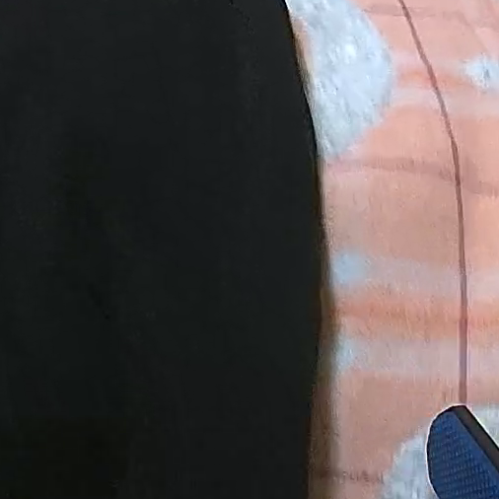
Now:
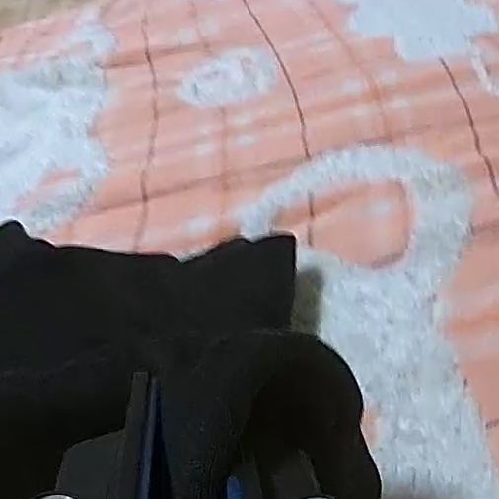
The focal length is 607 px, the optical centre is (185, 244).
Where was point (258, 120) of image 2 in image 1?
out of view
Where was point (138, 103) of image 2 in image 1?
out of view
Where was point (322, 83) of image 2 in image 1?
out of view
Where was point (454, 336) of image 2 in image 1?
out of view
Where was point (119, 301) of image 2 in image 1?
out of view
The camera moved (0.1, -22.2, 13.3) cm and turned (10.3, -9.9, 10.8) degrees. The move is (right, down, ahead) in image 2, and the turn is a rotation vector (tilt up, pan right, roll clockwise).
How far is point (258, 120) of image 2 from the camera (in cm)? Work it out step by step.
Match in image 1: out of view, so can't triangulate
Depth: about 30.9 cm
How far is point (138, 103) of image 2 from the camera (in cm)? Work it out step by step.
Match in image 1: out of view, so can't triangulate
Depth: about 36.5 cm
